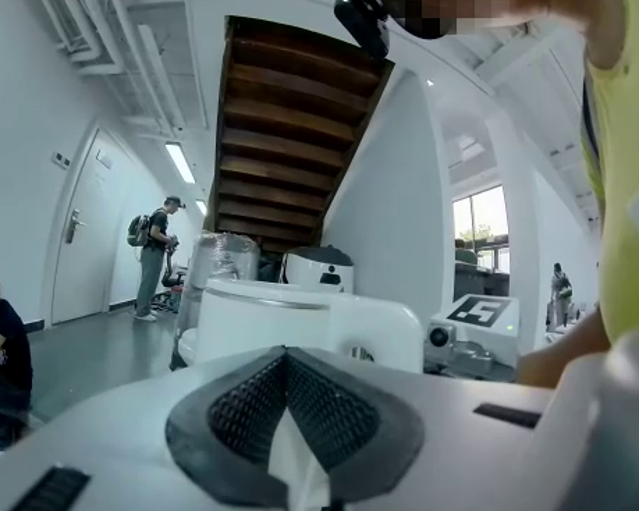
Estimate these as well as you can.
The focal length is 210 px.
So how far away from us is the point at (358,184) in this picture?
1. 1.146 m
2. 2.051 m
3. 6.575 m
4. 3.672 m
2
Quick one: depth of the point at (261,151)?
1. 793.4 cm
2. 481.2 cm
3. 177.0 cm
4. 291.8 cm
3
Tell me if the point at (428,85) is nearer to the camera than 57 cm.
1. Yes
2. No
2
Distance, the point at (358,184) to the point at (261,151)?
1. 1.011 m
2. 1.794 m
1
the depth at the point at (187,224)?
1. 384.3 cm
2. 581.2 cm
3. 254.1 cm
1
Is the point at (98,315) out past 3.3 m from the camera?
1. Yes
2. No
2
